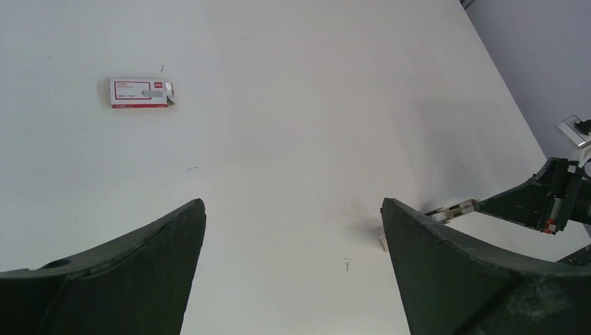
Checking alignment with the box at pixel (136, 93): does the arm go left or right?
Left
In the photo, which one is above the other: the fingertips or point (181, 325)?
The fingertips
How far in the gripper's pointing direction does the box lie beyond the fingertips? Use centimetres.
24.8 centimeters
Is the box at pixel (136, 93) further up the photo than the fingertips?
Yes
